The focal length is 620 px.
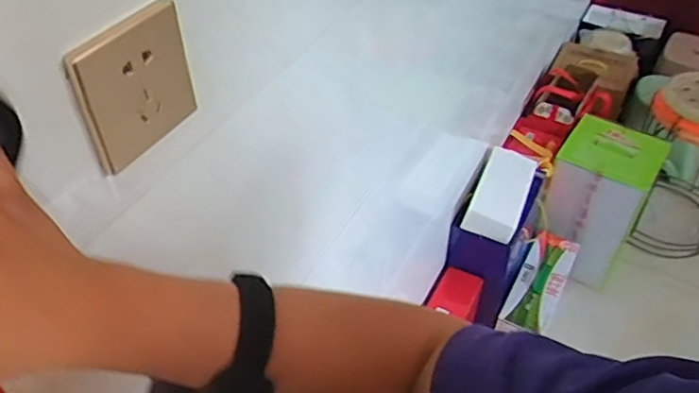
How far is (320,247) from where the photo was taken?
1.537 m

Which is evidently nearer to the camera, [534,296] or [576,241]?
[534,296]

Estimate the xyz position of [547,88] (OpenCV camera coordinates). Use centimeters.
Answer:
(55.3, -30.2, 172.6)

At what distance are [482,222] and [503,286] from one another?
0.749ft

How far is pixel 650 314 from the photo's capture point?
1.791 meters

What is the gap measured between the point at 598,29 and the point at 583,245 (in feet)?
2.472

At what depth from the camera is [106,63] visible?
0.362m

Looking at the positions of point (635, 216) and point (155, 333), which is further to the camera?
point (635, 216)

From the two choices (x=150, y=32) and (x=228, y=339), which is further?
(x=150, y=32)

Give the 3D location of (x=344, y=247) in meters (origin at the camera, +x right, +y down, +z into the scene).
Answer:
(-0.013, 0.128, 1.532)

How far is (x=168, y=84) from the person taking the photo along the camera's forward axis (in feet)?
1.364

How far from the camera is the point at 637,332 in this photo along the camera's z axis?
1813 millimetres

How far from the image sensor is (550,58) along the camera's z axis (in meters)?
1.963

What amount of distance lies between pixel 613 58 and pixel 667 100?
360 millimetres

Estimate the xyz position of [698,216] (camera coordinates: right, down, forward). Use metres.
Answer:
(1.086, 0.063, 1.923)

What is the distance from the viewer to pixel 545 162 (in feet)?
5.137

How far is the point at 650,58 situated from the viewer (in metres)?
1.893

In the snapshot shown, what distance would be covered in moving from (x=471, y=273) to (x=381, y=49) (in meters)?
0.624

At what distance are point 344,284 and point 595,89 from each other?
847mm

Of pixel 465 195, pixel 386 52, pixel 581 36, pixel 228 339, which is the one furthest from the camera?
pixel 581 36

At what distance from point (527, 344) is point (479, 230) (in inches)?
40.94

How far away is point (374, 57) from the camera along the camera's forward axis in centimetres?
163.9

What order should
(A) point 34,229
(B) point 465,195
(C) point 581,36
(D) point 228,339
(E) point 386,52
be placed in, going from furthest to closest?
(C) point 581,36
(E) point 386,52
(B) point 465,195
(D) point 228,339
(A) point 34,229
